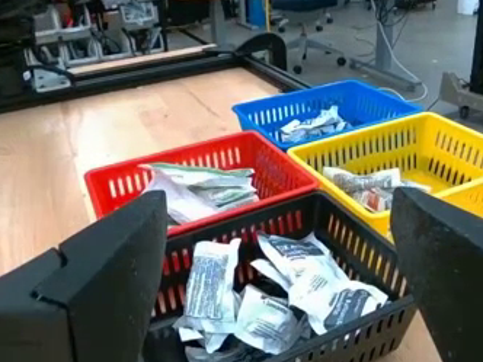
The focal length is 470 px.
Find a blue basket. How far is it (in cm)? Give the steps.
Location: (367, 106)
Edges: (247, 130), (393, 97)
Size in the image = sqrt((393 - 247)^2 + (130 - 97)^2) = 150 px
Actual size: about 15.1 cm
Distance = focal length * actual size / size in the image = 470 * 15.1 / 150 = 47.3 cm
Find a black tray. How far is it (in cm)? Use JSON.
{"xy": [325, 356], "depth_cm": 23.7}
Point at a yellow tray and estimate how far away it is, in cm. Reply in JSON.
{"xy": [470, 167], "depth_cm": 38.8}
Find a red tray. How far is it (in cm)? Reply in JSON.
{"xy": [237, 151], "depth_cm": 42.1}
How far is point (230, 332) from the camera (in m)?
0.256
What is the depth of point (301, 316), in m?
0.266
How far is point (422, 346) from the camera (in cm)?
27.1
